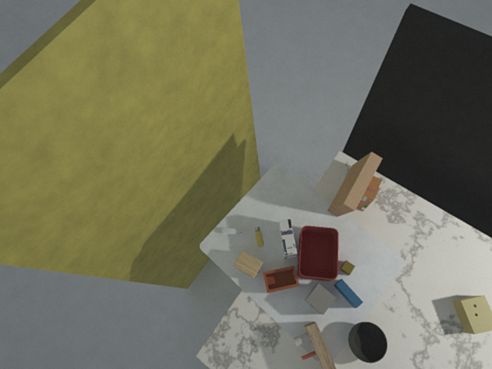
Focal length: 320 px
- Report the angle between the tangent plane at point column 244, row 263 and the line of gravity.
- About 90 deg.
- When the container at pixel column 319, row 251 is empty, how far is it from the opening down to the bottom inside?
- About 0.06 m.
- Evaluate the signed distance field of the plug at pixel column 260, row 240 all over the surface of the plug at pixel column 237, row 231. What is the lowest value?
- About 0.04 m.
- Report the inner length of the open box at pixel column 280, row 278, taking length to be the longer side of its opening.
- About 0.07 m.
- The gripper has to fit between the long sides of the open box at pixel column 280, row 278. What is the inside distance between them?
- About 0.04 m.
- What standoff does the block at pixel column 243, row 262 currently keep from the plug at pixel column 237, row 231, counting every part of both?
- About 0.05 m.
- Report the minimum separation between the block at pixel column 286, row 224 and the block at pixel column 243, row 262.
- About 0.06 m.
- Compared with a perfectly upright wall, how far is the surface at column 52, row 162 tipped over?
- About 0 deg.
